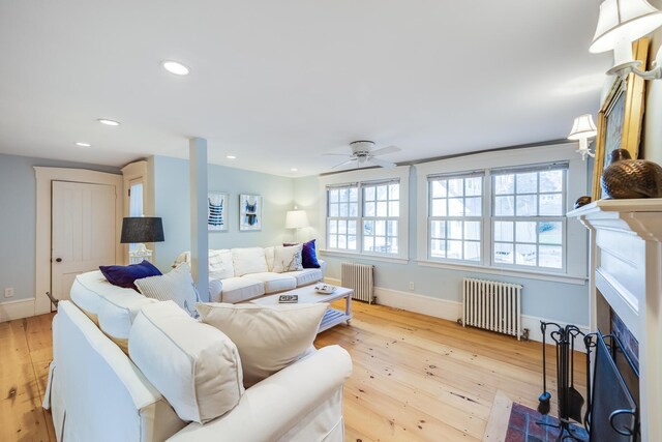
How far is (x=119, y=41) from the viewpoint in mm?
1396

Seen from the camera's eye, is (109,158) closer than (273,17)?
No

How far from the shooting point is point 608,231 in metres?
1.41

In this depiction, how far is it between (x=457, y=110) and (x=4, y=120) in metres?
3.85

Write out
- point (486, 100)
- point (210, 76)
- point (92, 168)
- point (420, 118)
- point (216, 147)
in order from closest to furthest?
point (210, 76), point (486, 100), point (420, 118), point (216, 147), point (92, 168)

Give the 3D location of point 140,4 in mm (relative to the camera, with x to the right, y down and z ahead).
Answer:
(-774, -876, 1153)

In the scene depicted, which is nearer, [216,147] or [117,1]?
[117,1]

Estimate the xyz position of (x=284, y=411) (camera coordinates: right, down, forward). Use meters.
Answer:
(-0.17, 0.72, 1.07)

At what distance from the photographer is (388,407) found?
2107 mm

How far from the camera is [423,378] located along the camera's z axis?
2.47 meters

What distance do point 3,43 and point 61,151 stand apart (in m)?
2.81

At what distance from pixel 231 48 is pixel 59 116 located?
1998mm

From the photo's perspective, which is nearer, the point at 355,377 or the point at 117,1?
the point at 117,1

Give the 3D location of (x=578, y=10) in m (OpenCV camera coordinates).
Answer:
(1.03, -0.87, 1.18)

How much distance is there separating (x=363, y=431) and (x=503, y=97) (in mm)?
2488

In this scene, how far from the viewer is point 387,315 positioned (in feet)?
13.3

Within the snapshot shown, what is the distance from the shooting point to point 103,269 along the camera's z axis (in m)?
2.01

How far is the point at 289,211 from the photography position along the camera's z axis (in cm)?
568

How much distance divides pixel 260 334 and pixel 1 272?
465cm

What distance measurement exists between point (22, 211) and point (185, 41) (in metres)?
4.20

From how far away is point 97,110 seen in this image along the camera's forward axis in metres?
2.25

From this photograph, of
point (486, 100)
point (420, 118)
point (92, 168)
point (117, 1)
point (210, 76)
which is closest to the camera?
point (117, 1)

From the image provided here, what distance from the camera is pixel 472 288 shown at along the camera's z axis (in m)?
3.59
